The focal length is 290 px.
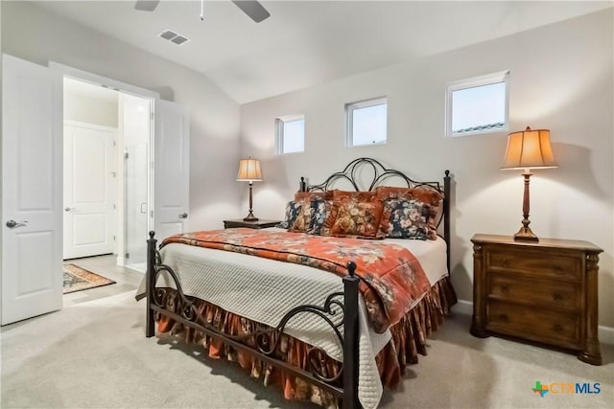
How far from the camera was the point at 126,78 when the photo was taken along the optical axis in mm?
3510

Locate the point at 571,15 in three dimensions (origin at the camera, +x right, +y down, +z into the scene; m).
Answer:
(2.22, -1.59, 2.46)

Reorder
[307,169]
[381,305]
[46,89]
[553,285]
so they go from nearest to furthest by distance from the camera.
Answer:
[381,305]
[553,285]
[46,89]
[307,169]

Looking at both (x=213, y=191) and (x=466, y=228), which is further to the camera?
(x=213, y=191)

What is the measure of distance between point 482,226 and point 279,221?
2535 mm

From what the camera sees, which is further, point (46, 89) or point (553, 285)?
point (46, 89)

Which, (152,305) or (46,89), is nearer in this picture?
(152,305)

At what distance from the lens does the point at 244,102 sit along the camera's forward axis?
15.9ft

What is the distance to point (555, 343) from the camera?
2154 millimetres

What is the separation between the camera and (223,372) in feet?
6.30

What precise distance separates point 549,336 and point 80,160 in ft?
22.6

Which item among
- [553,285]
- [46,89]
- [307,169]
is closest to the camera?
[553,285]

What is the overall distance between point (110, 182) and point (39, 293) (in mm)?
3375

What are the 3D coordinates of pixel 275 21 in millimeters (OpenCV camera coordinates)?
(-326, -1918, 3072)

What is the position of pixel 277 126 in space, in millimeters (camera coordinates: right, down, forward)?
(-453, -1204, 4547)

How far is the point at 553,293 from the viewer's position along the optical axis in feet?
7.11

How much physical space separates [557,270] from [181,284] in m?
2.76

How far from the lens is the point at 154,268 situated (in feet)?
7.85

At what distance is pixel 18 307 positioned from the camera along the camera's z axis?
2662 mm

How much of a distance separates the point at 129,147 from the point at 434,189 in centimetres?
460

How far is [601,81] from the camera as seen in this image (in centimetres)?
239

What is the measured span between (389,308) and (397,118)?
8.30 feet

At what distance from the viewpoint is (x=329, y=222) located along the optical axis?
3002 millimetres
